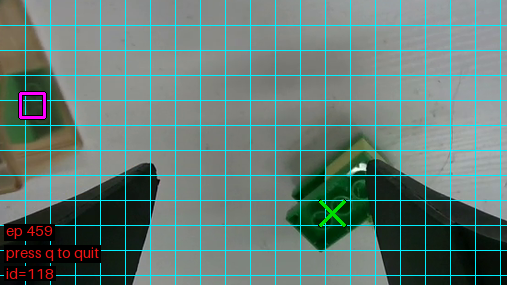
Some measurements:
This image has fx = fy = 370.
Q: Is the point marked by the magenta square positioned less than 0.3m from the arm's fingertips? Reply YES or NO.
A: YES
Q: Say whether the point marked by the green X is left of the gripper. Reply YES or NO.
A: NO
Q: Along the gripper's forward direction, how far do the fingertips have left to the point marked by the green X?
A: about 0.016m
